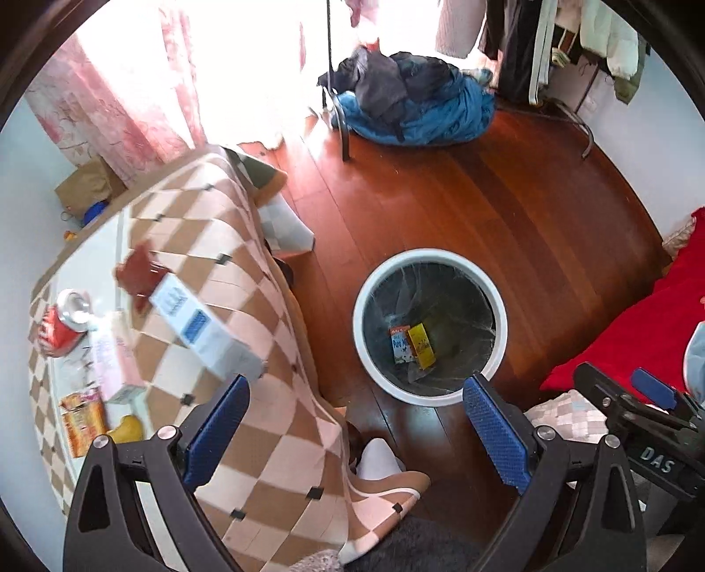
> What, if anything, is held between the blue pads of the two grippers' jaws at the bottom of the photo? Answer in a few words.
Nothing; the jaws are empty.
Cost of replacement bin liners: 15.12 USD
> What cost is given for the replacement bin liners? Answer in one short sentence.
The replacement bin liners cost 15.12 USD.
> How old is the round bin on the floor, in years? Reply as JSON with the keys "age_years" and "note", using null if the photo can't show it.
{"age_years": null, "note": "The bin's age can't be told from the photo."}
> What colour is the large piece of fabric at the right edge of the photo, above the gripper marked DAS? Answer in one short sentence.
The fabric is red.
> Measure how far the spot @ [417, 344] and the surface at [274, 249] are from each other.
42.5 cm
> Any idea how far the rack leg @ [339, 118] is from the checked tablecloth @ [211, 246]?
72.3 cm
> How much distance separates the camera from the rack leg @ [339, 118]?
74.0 cm
